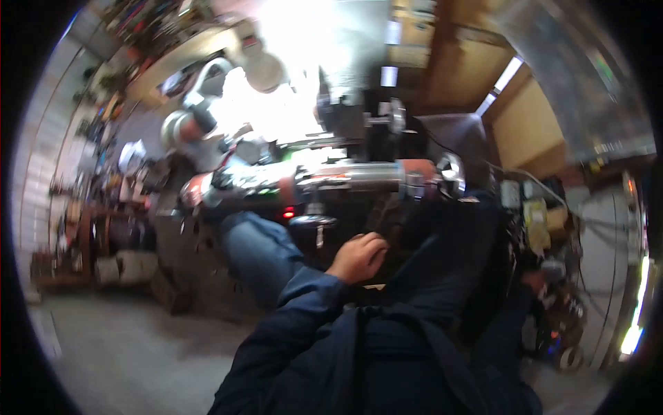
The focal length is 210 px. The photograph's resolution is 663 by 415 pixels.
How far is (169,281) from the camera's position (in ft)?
3.811

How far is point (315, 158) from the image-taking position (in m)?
0.595

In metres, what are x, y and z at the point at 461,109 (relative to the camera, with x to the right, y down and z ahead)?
(0.735, -0.611, 0.999)

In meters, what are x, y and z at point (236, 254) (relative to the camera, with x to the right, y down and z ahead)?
(-0.247, 0.103, 0.470)

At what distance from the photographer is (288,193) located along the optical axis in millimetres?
410

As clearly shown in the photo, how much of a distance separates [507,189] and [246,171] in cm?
80.0

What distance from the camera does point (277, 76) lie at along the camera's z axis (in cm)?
29.1

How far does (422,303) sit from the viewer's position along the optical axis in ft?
1.422

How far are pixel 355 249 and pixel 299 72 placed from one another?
51.7cm

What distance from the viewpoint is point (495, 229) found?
51.8 cm

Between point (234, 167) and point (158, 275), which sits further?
point (158, 275)

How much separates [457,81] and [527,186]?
2.206ft

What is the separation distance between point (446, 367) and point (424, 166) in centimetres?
36.0

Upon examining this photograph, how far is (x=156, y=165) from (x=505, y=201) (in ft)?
3.835

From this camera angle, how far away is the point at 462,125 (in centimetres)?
100.7

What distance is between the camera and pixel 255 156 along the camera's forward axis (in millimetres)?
343

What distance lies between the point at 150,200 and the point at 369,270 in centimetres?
201.0

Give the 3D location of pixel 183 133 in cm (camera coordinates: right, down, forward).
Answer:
(-44.1, -22.2, 45.7)

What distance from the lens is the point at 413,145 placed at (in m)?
0.858
